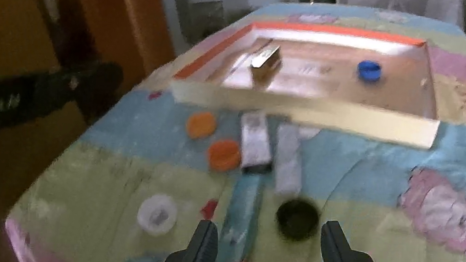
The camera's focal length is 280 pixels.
Q: Please say whether the black cap at [297, 219] is too wide for gripper fingers that open to 10 mm. Return JSON.
A: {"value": true}
Q: How must the grey bar at [289, 161] translate in the camera frame (left/right, up/down, forward/back) to arrive where the black cap at [297, 219] is? I need it in mm. Count right and down and forward as positive. Return JSON.
A: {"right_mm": 4, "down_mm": 39, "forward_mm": -28}
